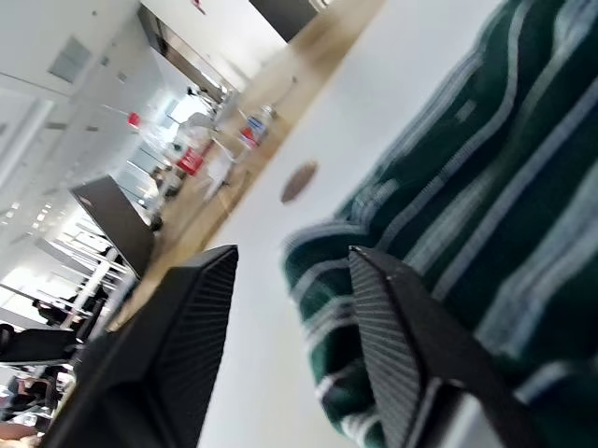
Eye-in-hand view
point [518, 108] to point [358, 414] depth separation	1.4 inches
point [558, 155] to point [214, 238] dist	15.9 inches
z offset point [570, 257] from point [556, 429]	0.9 inches
